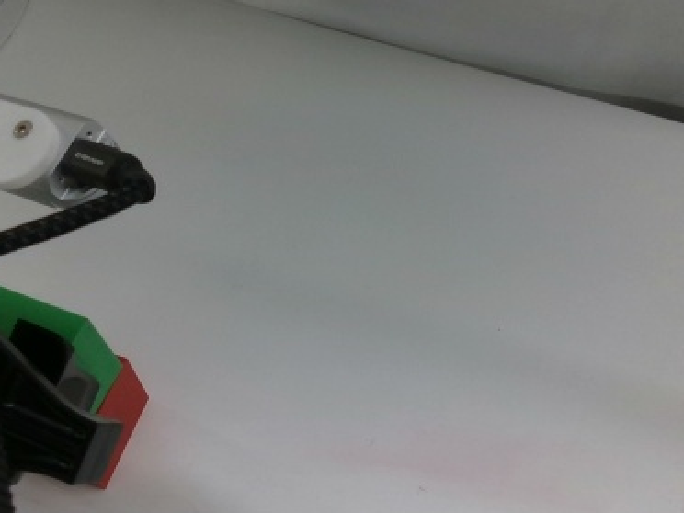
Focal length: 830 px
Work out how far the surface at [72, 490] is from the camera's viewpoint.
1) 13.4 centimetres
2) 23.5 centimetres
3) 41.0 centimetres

3

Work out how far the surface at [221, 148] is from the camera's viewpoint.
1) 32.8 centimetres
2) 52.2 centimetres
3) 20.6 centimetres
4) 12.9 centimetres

2

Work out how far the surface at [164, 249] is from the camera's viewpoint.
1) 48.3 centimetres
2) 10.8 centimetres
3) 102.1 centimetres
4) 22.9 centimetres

1

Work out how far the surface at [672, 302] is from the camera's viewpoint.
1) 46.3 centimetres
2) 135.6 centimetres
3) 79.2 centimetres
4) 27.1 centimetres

1

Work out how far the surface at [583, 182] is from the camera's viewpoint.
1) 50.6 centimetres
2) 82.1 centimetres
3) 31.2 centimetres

1

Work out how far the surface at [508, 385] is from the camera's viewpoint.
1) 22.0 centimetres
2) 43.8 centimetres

2

